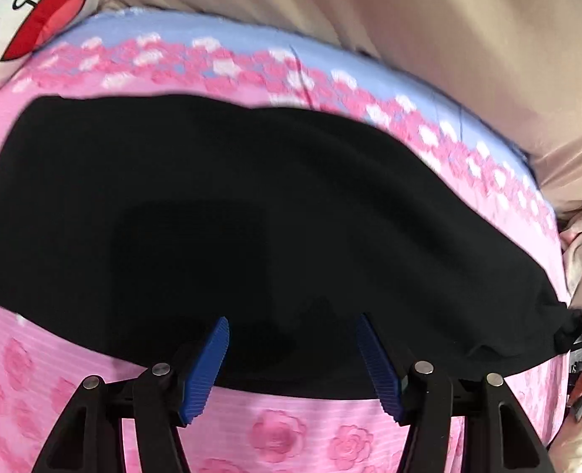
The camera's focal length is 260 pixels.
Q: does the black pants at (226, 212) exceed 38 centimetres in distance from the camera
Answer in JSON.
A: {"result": false}
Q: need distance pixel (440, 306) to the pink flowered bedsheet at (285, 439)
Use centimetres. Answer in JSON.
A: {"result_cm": 16.5}
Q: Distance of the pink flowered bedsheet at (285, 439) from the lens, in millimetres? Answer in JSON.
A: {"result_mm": 134}
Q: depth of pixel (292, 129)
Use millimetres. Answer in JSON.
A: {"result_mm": 202}
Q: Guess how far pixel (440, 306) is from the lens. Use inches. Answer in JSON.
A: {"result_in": 7.5}
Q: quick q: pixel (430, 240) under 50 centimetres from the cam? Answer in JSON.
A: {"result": true}
